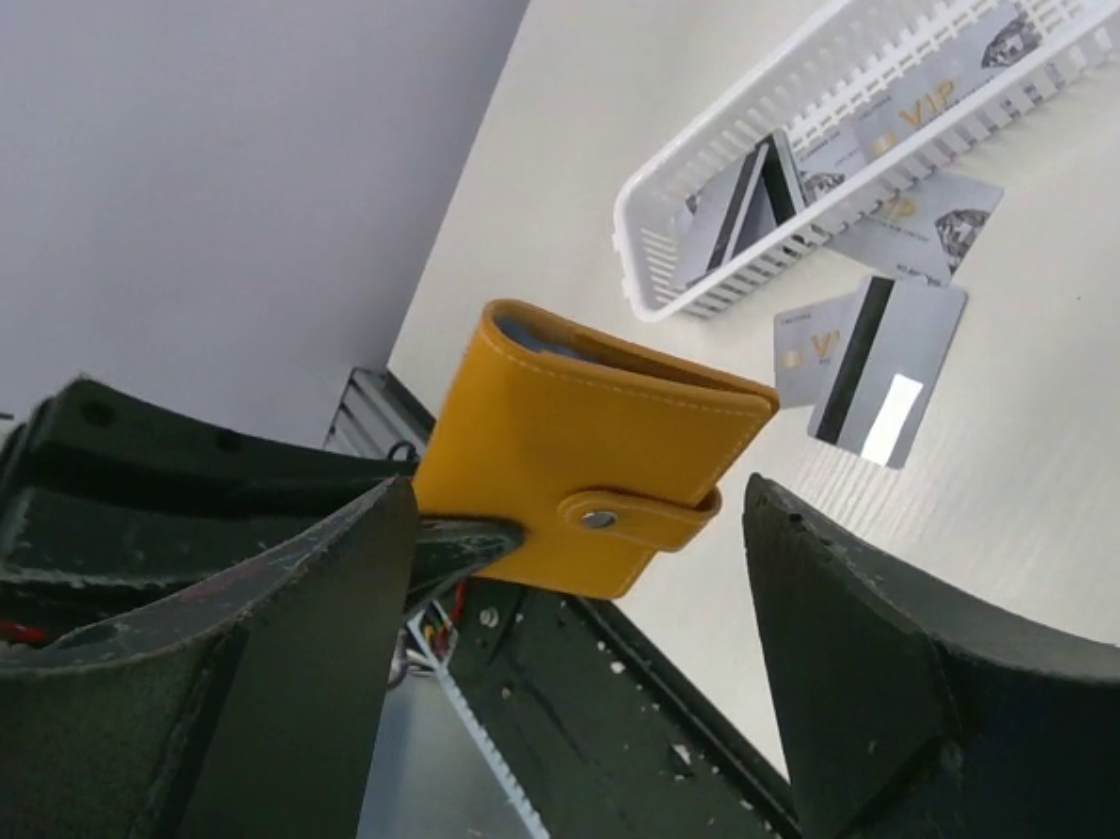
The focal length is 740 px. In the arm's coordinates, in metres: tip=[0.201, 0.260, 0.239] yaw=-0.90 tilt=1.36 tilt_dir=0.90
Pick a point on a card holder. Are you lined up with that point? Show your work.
Card holder: pixel (592, 439)
Spot straight below the gripper: (1001, 590)
Error right in the image ≈ -0.013 m
Error up in the image ≈ 0.018 m
Image right, in the arm's axes = (cos(yaw), sin(yaw)) = (cos(-0.90), sin(-0.90)) = (0.622, -0.783)
Image up, in the arm's axes = (-sin(yaw), cos(yaw)) = (0.783, 0.622)
Move = error right × image right + error up × image up = -0.013 × (0.622, -0.783) + 0.018 × (0.783, 0.622) = (0.006, 0.021) m
Target = tip + move = (0.201, 0.260) + (0.006, 0.021) = (0.207, 0.281) m
Length of the move = √(0.006² + 0.021²) = 0.022 m
Lined up (within 0.02 m)? 0.022 ≥ 0.02, so no
